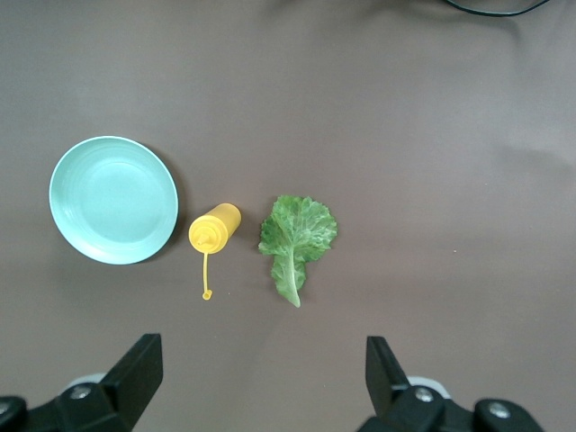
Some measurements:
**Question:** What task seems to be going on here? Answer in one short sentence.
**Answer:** A gripper seems to be about to pick up or move one of the items laid out on the surface.

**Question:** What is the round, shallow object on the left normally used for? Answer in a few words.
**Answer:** Holding or serving food

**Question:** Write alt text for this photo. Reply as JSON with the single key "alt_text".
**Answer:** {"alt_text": "A turquoise plate, a yellow squeeze bottle and a green lettuce leaf on a plain grey-brown surface, with two black gripper fingers at the bottom edge."}

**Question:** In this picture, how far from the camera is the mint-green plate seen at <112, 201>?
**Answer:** 21.8 inches

